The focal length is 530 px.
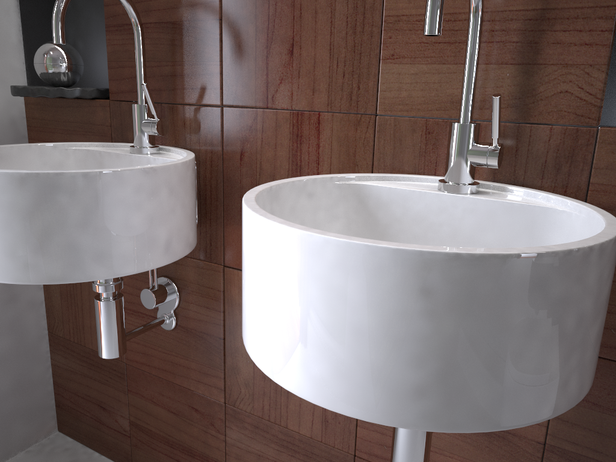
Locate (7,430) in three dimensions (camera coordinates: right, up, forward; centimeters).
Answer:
(-80, -53, 142)

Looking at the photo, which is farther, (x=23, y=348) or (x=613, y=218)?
(x=23, y=348)

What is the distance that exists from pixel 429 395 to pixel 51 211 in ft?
1.90

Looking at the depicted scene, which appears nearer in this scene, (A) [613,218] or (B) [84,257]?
(A) [613,218]

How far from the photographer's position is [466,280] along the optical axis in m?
0.43

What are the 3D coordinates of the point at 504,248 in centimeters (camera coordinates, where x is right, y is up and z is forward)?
(16, -1, 44)

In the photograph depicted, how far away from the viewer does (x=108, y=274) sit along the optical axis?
0.81 metres

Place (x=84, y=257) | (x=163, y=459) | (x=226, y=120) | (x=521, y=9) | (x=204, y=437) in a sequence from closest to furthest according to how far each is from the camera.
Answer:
(x=521, y=9), (x=84, y=257), (x=226, y=120), (x=204, y=437), (x=163, y=459)

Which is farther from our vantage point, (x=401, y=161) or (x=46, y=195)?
(x=401, y=161)

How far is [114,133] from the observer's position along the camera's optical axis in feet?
3.86

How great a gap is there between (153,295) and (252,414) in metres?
0.33

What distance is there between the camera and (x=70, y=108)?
123cm

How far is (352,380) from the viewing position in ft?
1.57

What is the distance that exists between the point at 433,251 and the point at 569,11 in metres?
0.46

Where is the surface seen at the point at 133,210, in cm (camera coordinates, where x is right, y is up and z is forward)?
(-27, 3, 81)

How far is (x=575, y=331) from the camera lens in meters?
0.48

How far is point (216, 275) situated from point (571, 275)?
77 centimetres

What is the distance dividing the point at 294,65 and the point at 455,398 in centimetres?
64

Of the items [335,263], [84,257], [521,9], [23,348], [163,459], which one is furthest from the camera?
[23,348]

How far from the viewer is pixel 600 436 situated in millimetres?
776

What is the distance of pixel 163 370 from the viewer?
1.25m

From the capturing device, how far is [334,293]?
1.53 feet

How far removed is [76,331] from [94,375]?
12cm
